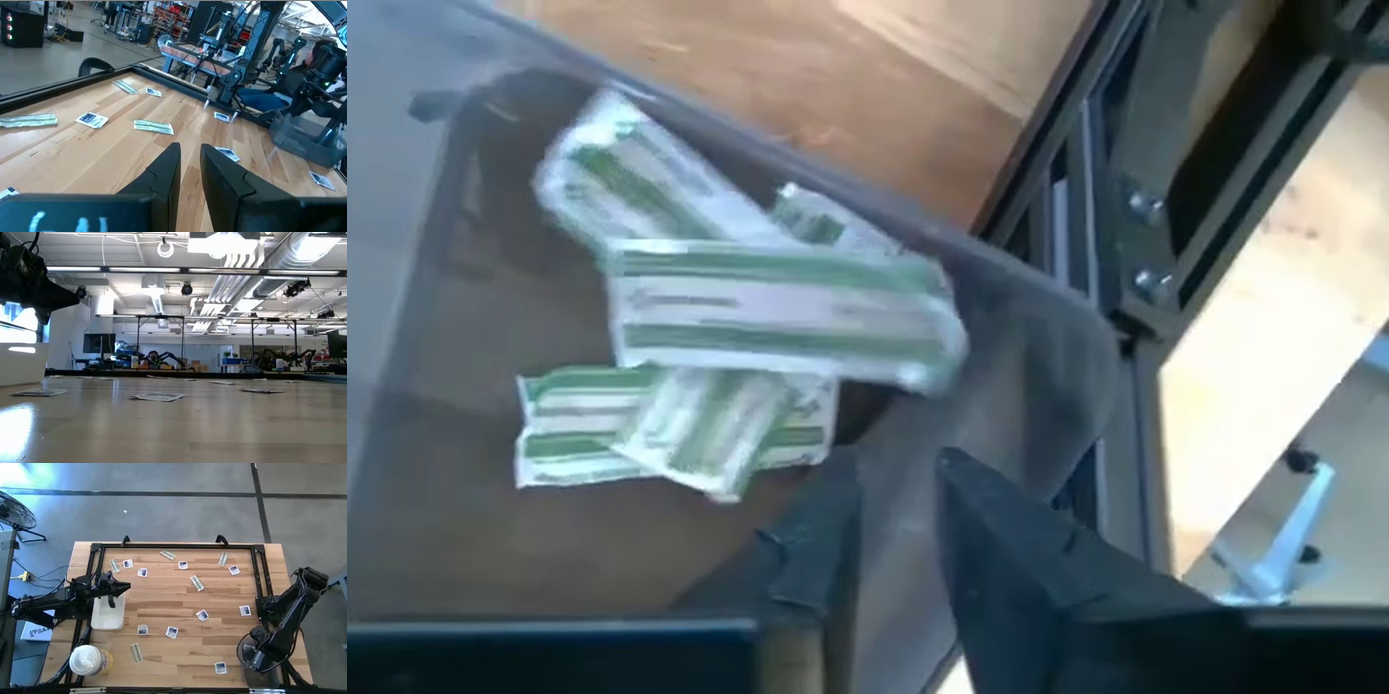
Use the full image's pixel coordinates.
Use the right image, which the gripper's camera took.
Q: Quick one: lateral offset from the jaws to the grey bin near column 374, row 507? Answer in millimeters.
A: 144 millimeters to the left.
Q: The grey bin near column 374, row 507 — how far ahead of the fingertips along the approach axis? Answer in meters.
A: Approximately 0.06 meters.
